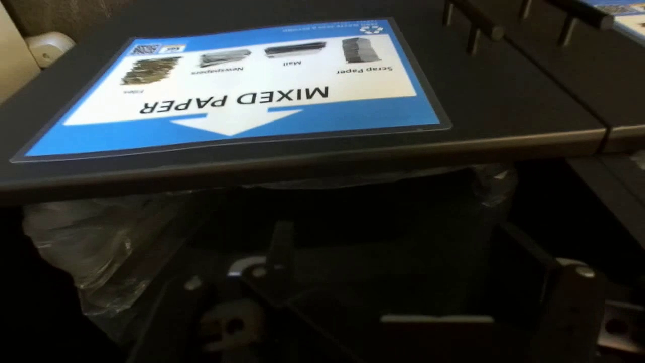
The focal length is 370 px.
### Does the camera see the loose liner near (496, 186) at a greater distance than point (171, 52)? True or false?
false

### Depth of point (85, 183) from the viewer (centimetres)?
about 23.3 centimetres

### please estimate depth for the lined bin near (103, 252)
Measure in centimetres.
about 32.9 centimetres

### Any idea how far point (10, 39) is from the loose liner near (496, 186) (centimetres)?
about 97.1 centimetres

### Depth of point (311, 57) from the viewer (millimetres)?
about 338 millimetres

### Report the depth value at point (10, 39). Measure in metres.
about 0.770 metres

